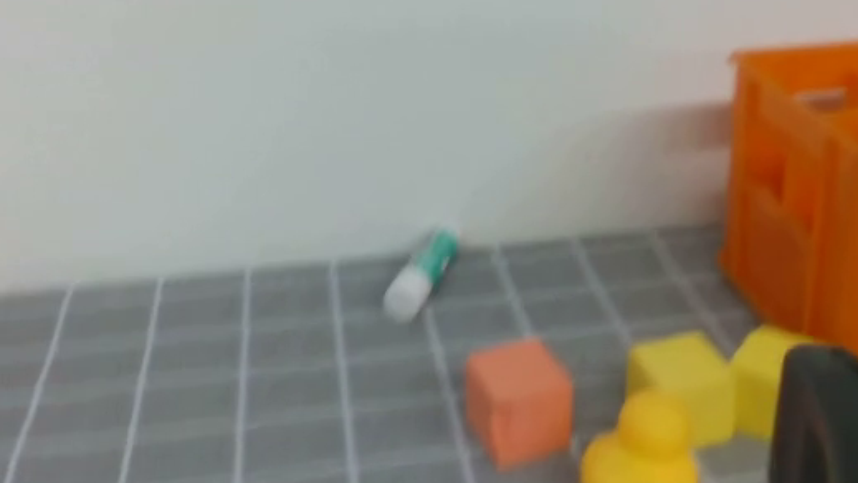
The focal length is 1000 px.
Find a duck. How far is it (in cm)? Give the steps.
Position in the image: (637, 468)
Edge pixels: (581, 470), (691, 453)
Size in pixels = sqrt((691 - 581)^2 + (470 - 453)^2) = 111 px
True size ≈ 4.5 cm
Depth = focal length * true size / size in pixels = 1000 * 4.5 / 111 = 40.5 cm
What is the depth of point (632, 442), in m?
0.404
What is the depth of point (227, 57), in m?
0.542
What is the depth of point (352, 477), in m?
0.436
